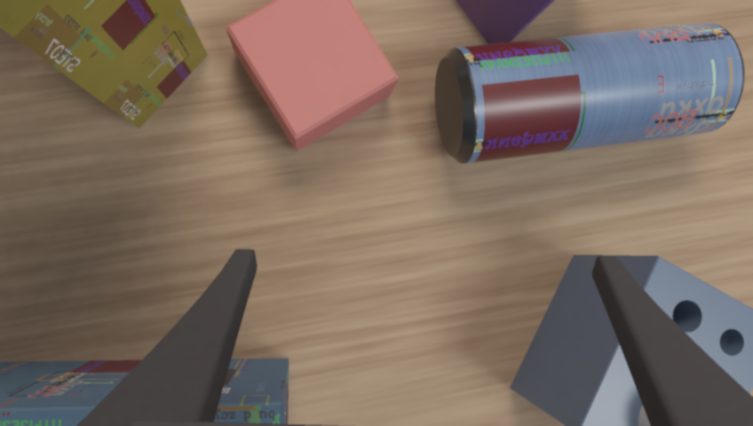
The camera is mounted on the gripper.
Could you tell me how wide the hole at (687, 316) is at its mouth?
1.3 centimetres
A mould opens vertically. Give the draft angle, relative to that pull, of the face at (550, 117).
57 deg
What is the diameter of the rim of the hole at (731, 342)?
1.1 centimetres
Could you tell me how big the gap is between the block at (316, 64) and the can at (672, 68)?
2.2 centimetres
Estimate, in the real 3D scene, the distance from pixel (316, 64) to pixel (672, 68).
15.6 centimetres
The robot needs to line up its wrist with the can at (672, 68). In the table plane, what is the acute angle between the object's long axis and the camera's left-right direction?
8 deg
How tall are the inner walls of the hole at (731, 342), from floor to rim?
0.9 centimetres
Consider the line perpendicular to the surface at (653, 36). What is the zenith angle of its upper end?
42 deg
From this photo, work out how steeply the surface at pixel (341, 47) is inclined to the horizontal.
0 deg
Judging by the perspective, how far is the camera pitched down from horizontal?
82 deg
